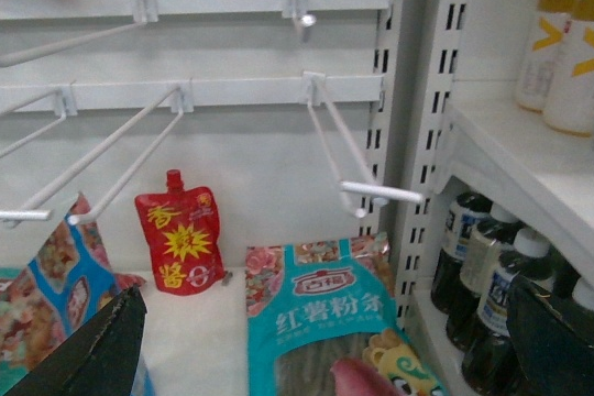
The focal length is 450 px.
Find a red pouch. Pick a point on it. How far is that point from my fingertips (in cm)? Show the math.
Where the fingertips would meet: pixel (321, 307), depth ≈ 10.0 cm
Red pouch: pixel (178, 218), depth ≈ 54.9 cm
Forward = object depth − fingertip depth = 54.9 − 10.0 = 44.9 cm
Right of the fingertips ≈ -13.7 cm
Down from the fingertips ≈ -1.0 cm
Total distance = √(forward² + right² + down²) = √(44.9² + (-13.7)² + (-1.0)²) = 47.0 cm
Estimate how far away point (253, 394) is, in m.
0.435
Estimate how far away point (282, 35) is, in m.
0.487
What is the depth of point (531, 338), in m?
0.092
